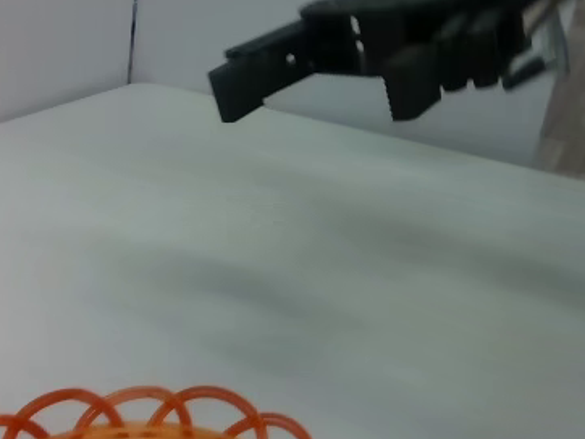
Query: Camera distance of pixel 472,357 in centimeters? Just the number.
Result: 50.3
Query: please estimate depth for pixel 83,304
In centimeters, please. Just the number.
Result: 50.6
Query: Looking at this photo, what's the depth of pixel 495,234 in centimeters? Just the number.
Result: 67.6
